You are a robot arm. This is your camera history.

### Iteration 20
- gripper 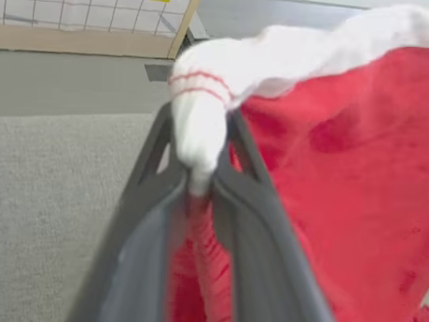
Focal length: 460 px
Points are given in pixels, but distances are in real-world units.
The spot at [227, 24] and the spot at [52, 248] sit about 37.5 in from each other.
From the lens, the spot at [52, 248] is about 11.5 in away.

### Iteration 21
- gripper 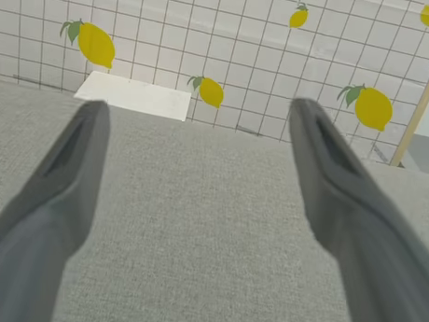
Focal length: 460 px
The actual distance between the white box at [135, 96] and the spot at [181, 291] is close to 25.9 in.
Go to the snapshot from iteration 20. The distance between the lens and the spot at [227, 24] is 44.9 in.
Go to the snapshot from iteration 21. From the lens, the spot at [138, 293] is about 10.5 in away.
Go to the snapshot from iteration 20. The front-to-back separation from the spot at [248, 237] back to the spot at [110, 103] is 31.1 in.
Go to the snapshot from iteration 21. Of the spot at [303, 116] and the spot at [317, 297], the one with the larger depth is the spot at [317, 297].
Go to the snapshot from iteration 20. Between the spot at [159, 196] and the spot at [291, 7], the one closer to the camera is the spot at [159, 196].
